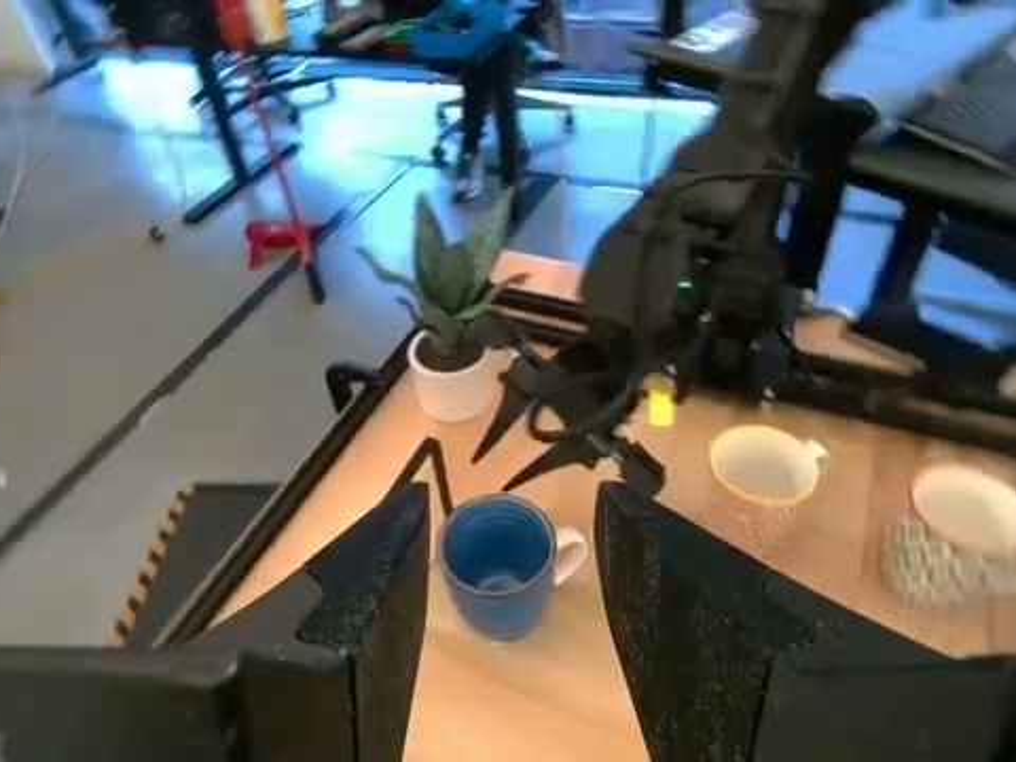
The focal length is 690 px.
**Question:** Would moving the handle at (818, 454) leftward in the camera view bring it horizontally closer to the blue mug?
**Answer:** Yes

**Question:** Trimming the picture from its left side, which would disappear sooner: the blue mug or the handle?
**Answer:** The blue mug

